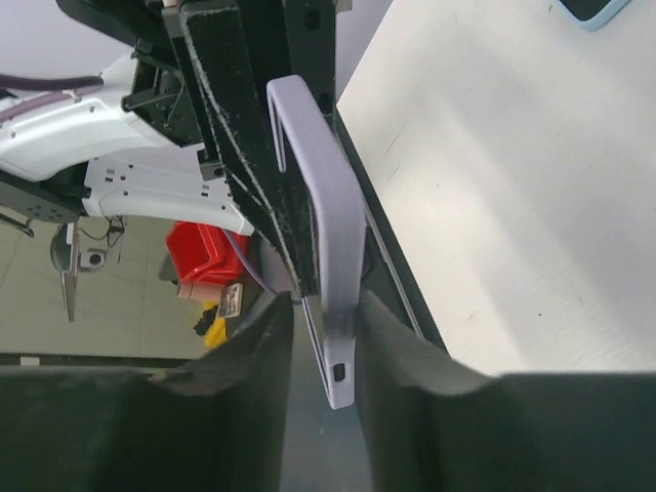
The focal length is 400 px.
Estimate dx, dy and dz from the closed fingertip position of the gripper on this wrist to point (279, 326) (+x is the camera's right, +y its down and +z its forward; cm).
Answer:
(-1.2, 0.2, -4.4)

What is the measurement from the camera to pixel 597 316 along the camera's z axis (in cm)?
28.1

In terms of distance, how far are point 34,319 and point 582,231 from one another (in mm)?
2761

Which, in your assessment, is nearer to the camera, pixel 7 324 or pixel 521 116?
pixel 521 116

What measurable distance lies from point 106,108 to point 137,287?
2.654 meters

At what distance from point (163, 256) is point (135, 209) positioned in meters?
2.603

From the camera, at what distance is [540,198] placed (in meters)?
0.334

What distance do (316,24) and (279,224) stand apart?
83 mm

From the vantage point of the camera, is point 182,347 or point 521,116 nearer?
point 521,116

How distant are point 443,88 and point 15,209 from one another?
1.560 feet

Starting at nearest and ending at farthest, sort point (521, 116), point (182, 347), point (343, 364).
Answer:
1. point (343, 364)
2. point (521, 116)
3. point (182, 347)

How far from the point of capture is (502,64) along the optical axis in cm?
39.2

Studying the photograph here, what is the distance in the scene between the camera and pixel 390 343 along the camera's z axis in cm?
9.3

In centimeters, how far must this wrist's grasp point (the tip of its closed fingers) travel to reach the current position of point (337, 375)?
3.5

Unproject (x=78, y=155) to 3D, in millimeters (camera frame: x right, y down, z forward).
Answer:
(-218, -84, 344)

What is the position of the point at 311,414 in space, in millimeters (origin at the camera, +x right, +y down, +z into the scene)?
(-27, 245, 600)

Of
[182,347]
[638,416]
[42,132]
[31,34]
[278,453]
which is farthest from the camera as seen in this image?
[182,347]

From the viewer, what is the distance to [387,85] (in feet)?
1.870

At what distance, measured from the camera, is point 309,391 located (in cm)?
61.8

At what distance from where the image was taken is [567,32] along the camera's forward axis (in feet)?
1.105

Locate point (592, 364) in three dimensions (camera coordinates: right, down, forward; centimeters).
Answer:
(18.6, 8.0, 27.9)

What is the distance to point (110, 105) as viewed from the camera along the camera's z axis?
0.293 meters

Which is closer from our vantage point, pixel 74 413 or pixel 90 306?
pixel 74 413

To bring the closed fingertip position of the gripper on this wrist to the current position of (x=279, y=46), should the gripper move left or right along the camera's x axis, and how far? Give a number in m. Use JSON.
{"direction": "left", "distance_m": 0.018}

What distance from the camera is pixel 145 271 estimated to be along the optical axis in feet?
9.037

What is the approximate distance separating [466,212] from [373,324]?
12.84 inches

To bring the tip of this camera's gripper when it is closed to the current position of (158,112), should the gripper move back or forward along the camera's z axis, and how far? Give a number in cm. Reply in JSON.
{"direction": "forward", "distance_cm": 13.3}
